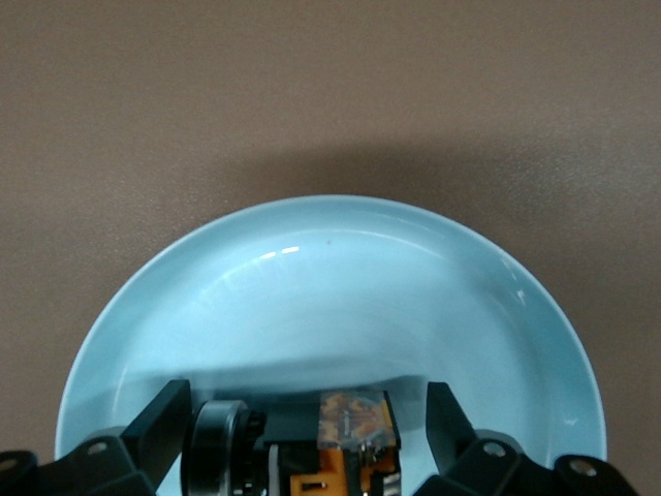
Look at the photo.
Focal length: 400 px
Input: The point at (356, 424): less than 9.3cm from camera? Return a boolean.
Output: False
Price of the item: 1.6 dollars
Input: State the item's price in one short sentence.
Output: The item's price is 1.6 dollars.
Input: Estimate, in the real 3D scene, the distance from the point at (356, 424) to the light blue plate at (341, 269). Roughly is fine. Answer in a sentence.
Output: The distance of the point at (356, 424) from the light blue plate at (341, 269) is about 5cm.
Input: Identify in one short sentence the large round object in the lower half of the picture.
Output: It is a light blue plate.
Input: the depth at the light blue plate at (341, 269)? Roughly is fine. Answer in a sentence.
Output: Along the camera's viewing axis, the light blue plate at (341, 269) is 14cm out.
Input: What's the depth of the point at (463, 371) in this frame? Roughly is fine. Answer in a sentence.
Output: The point at (463, 371) appears at a camera distance of 15cm.
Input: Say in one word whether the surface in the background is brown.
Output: Yes
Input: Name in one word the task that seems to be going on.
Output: Grasping
